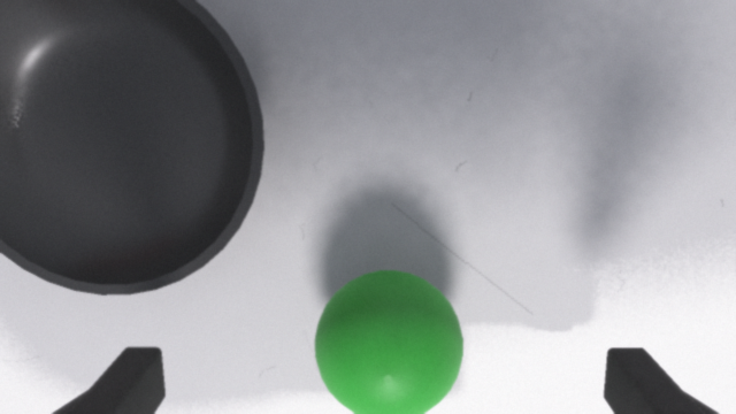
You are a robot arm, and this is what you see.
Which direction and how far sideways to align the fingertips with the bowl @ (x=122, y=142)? left by 7 centimeters
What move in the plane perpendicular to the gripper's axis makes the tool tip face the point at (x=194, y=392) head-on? left by 6 centimeters; down by 3 centimeters
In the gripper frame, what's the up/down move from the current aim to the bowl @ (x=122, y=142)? up by 5 centimeters
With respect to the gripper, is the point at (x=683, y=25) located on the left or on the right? right
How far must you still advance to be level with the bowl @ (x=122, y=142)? 4 centimeters
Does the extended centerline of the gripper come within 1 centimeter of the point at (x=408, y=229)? nope
